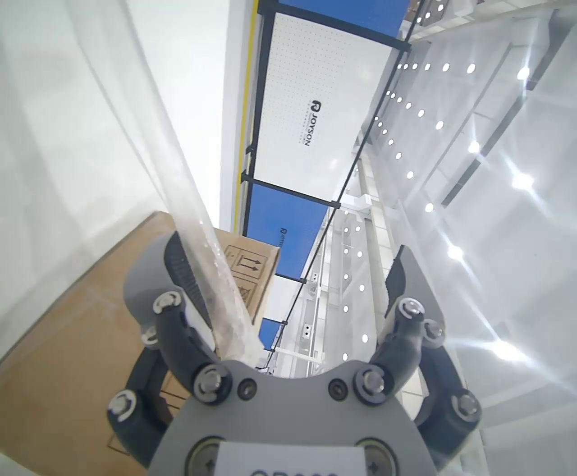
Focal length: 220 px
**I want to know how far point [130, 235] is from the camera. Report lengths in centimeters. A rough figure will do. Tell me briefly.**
Looks like 23 centimetres.

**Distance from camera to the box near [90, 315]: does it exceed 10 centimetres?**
Yes

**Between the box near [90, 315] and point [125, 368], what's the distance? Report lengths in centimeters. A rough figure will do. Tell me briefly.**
Around 6 centimetres.

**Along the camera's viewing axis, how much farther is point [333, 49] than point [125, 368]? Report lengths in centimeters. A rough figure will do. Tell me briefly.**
Point [333, 49] sits 150 centimetres further back.

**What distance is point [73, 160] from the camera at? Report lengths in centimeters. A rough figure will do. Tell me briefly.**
It's roughly 15 centimetres from the lens.

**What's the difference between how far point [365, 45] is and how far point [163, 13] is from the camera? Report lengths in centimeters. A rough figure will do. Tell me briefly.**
Close to 142 centimetres.

